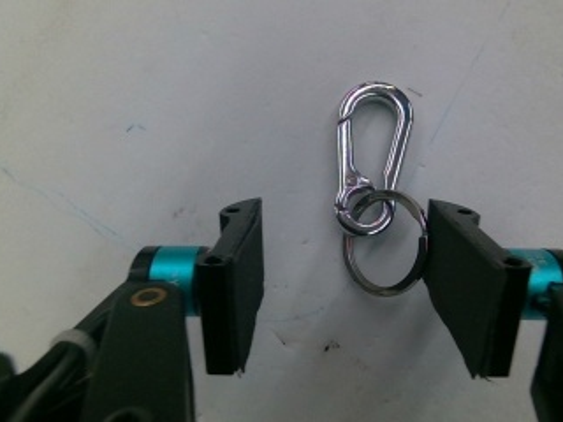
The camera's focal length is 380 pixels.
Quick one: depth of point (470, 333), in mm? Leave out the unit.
71
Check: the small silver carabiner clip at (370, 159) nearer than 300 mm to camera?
Yes
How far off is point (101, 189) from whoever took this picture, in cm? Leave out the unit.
13.3
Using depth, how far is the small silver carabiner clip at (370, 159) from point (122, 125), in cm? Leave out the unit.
8.5
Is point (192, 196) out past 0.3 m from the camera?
No
